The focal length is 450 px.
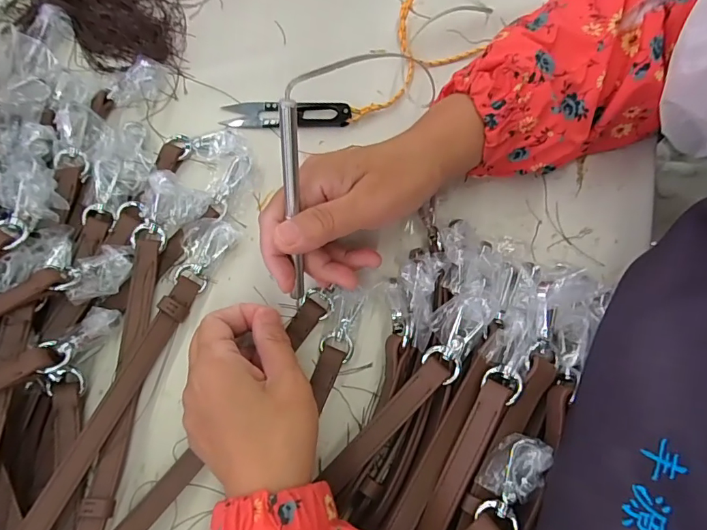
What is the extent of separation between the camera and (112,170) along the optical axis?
0.318m

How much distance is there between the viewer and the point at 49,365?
259 millimetres

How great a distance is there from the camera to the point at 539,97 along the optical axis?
27.9 cm

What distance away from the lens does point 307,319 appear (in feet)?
1.008

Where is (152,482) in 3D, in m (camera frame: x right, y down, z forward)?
(-0.131, 0.141, 0.281)

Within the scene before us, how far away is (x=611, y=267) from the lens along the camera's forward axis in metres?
0.322

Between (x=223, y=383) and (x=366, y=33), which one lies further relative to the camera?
(x=366, y=33)

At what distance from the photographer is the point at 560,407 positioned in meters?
0.250

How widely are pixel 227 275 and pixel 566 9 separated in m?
0.291

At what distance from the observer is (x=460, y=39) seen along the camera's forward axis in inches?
14.47

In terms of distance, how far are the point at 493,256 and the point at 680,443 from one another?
0.150 m

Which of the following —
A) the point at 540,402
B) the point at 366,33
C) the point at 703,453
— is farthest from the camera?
the point at 366,33

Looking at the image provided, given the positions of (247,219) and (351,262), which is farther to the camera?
(247,219)

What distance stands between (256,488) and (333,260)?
0.141m

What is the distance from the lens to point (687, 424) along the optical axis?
0.186 metres

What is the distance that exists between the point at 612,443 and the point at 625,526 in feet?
0.111

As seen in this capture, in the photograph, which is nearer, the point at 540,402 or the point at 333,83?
the point at 540,402

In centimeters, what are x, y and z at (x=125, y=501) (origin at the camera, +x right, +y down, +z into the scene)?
(-14.5, 14.9, 27.3)

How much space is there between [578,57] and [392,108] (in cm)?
13.0

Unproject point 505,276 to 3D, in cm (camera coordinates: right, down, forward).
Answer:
(9.9, 0.8, 29.4)

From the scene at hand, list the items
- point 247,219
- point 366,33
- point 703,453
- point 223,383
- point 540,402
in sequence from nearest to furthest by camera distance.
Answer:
point 703,453
point 223,383
point 540,402
point 247,219
point 366,33

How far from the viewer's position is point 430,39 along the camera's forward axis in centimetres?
36.3

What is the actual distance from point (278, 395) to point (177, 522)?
12.3 cm
